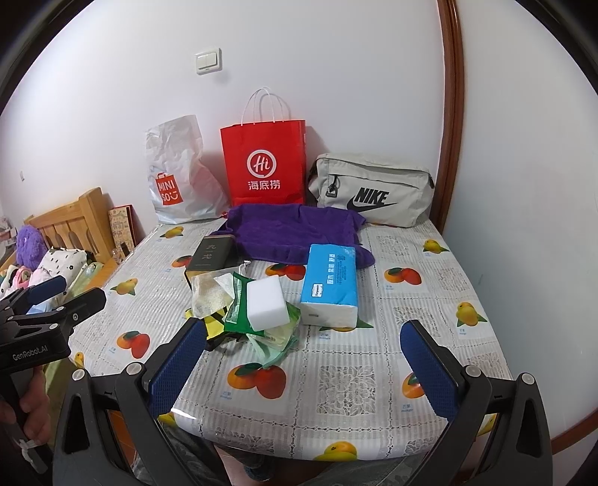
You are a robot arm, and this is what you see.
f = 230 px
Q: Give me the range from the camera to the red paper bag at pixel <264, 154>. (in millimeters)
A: It's roughly 597 mm from the lens.
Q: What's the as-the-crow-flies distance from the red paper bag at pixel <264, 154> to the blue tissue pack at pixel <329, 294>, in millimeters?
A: Just about 449 mm.
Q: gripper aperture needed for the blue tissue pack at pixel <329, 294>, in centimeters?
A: roughly 8.4 cm
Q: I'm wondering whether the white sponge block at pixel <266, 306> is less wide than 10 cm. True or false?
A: True.
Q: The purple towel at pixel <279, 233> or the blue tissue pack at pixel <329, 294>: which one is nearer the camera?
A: The blue tissue pack is closer to the camera.
